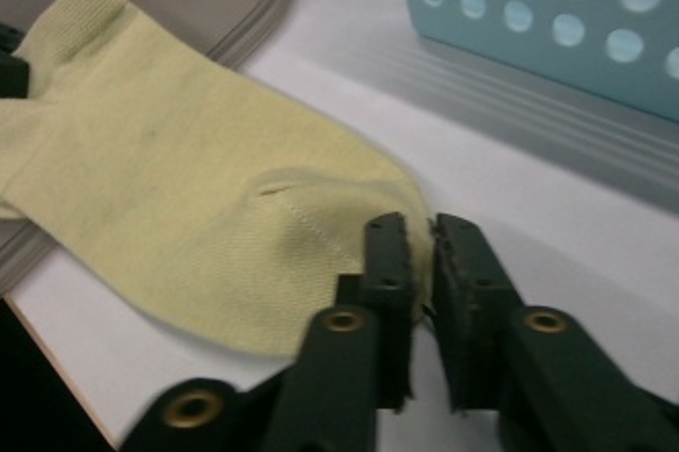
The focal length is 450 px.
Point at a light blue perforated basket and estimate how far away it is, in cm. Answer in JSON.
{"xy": [667, 60], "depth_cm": 10.8}
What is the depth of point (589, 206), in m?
0.12
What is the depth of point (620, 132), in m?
0.13
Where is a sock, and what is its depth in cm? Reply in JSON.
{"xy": [181, 210], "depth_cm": 13.0}
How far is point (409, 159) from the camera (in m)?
0.14
